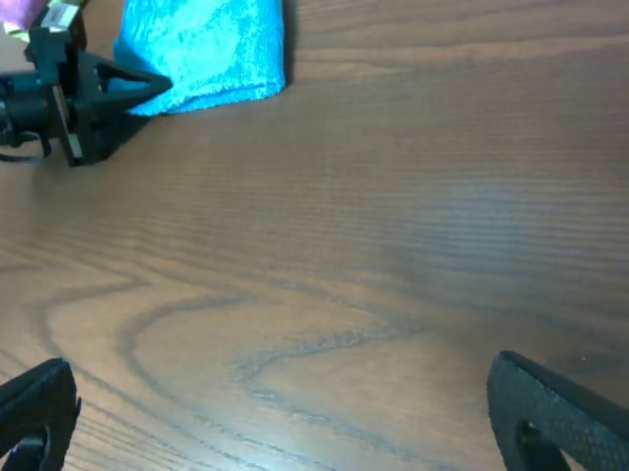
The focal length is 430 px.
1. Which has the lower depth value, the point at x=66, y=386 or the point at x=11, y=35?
point at x=66, y=386
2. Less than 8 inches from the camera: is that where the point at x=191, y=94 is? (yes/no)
no
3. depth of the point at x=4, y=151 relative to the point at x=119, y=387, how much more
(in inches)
6.2
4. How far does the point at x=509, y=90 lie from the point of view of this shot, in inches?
10.8
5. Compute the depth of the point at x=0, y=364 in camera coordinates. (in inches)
12.1
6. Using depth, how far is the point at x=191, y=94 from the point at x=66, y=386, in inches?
11.7
